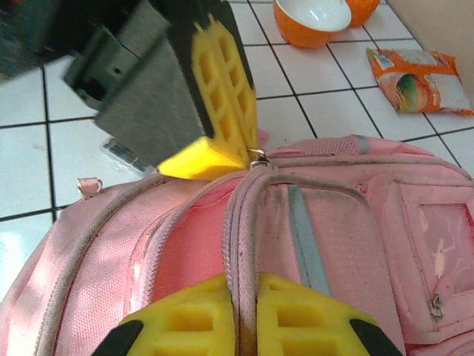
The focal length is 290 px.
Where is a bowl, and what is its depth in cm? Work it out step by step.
Location: (321, 16)
Endpoints: (277, 24), (349, 24)
Apparent span = 349 - 277 = 72 px
Real span ≈ 10.1 cm
Depth = focal length · real span / apparent span = 290 · 10.1 / 72 = 40.7 cm
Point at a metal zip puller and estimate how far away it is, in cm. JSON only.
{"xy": [437, 311], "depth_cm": 18.7}
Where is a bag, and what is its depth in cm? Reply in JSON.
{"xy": [359, 218], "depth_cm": 16.6}
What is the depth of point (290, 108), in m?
0.39
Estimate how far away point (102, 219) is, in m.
0.12
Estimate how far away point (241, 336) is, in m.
0.07
